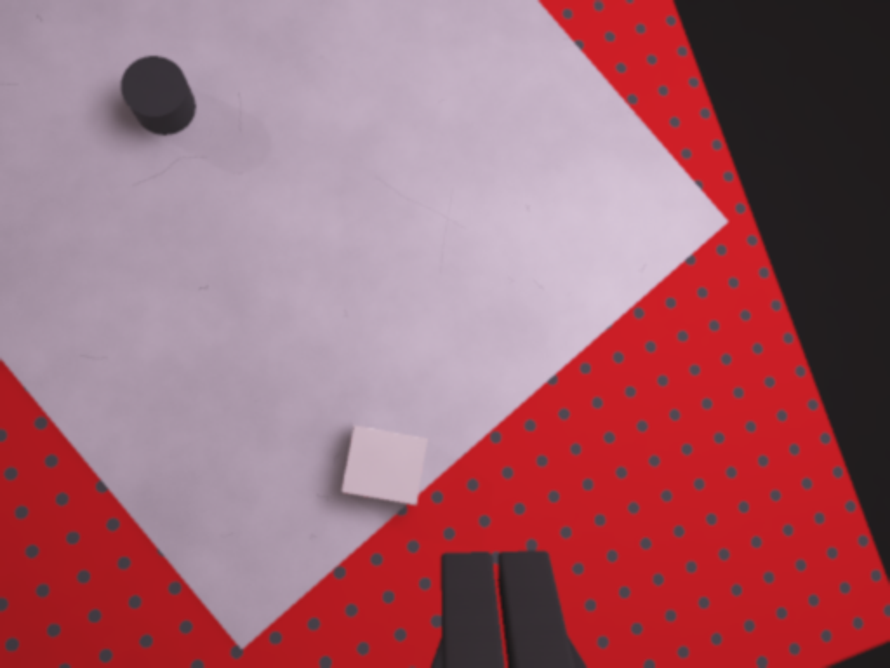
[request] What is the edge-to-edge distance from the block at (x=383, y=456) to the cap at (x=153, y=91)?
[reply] 179 mm.
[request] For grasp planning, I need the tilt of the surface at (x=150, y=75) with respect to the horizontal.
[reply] 0°.
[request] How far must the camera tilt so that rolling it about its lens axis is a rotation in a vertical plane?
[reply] 80°.
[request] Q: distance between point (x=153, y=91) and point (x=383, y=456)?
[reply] 214 mm.
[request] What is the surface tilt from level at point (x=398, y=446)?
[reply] 0°.
